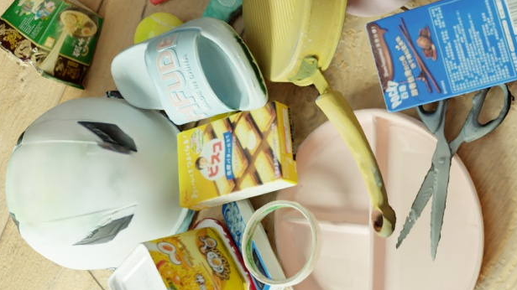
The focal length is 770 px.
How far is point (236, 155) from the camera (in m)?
0.81
